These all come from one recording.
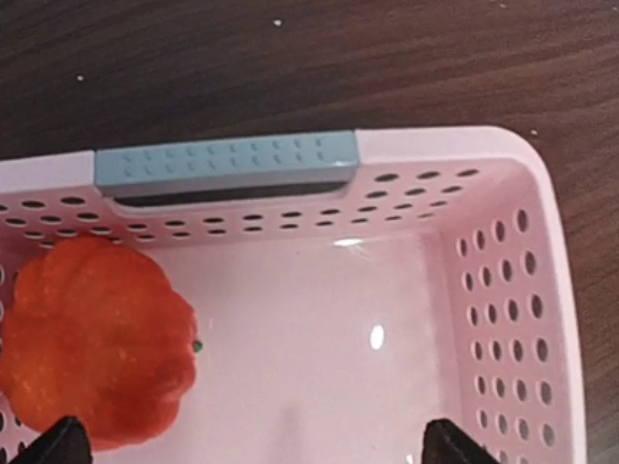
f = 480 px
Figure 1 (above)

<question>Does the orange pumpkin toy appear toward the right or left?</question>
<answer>left</answer>
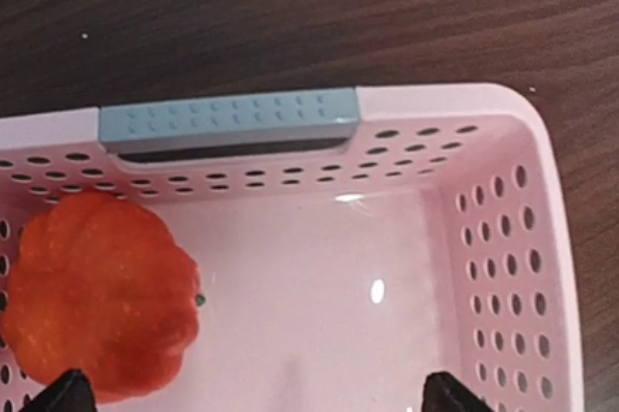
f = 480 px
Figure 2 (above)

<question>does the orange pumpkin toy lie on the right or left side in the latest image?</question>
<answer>left</answer>
